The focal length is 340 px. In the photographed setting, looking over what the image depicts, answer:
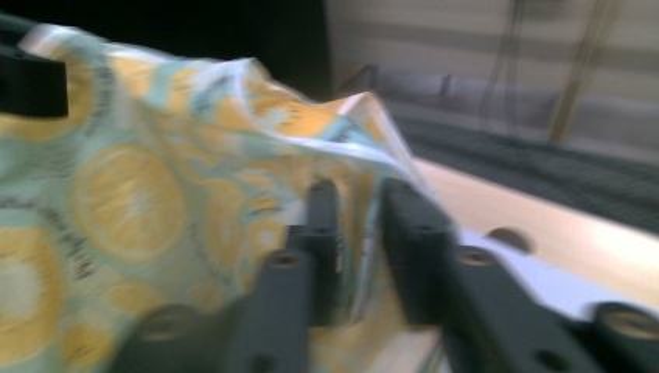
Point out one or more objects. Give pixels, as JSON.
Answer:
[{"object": "cloth", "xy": [132, 193]}]

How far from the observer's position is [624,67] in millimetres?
1087

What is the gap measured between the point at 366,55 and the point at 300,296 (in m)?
1.73

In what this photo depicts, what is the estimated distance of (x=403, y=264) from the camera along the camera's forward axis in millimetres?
77

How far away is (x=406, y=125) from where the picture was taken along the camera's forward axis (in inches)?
64.28

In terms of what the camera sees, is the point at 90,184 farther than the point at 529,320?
Yes

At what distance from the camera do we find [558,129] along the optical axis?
1.34 meters

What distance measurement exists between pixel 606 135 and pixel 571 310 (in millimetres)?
1398

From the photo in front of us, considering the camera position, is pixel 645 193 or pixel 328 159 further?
pixel 645 193

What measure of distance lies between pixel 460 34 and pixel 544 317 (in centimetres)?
148.6

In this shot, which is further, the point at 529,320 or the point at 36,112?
the point at 36,112

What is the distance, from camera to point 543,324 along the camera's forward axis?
0.164 feet

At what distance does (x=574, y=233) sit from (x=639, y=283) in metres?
0.07

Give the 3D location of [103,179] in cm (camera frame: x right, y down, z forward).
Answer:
(-9.1, -0.3, 13.6)

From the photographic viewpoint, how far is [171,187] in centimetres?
15.5

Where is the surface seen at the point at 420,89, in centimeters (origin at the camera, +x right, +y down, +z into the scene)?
(49.6, -52.5, 183.0)

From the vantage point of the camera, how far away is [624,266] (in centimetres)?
34.1

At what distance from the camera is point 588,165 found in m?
1.25
